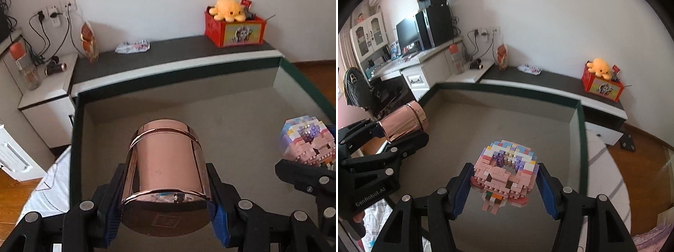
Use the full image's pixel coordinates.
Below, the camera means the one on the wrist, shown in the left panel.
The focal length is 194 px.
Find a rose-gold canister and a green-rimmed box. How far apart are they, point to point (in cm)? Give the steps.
Rose-gold canister: at (166, 179), depth: about 8.0 cm
Green-rimmed box: at (75, 150), depth: about 15.8 cm
Difference in the image plane: about 8.0 cm
Depth difference = 15.8 - 8.0 = 7.8 cm
Total distance = sqrt(difference in the image plane^2 + depth difference^2) = sqrt(8.0^2 + 7.8^2) = 11.2 cm
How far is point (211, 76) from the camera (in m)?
0.232
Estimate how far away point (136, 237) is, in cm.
14.6
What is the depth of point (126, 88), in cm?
21.6
